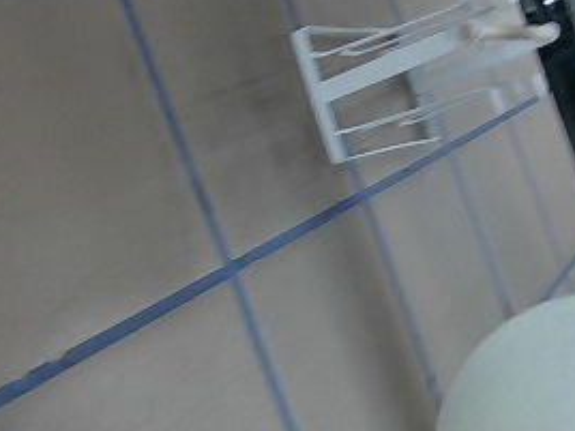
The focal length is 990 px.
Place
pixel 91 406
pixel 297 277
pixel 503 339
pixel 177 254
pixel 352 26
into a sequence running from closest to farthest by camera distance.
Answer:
pixel 503 339 < pixel 91 406 < pixel 177 254 < pixel 297 277 < pixel 352 26

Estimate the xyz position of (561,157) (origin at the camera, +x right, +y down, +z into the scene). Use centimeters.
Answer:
(42.6, -9.0, 151.9)

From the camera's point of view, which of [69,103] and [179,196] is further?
[179,196]

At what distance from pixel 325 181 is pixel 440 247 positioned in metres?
0.221

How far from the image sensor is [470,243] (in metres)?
1.148

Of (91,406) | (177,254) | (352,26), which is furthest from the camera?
(352,26)

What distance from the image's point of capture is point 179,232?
727 mm

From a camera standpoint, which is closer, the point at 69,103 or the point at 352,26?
the point at 69,103

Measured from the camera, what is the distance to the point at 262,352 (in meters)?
0.767

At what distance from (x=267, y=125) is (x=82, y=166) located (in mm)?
233

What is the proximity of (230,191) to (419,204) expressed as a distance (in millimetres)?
328

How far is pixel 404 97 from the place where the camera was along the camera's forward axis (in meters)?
1.108

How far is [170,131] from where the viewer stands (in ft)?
2.471

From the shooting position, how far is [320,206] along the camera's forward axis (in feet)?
2.939

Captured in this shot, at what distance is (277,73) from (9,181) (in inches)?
13.54

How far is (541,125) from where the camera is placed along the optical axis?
148.3cm

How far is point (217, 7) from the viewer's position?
0.852 meters

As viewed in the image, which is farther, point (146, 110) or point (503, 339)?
point (146, 110)

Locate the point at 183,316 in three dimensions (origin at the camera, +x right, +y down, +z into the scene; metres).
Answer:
(-0.072, 0.070, 0.705)

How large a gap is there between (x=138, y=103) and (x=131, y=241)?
10.9 cm

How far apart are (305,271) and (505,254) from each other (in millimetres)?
456

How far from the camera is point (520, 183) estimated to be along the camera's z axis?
1.341 m

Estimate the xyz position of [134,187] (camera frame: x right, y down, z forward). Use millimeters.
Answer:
(-106, -20, 702)
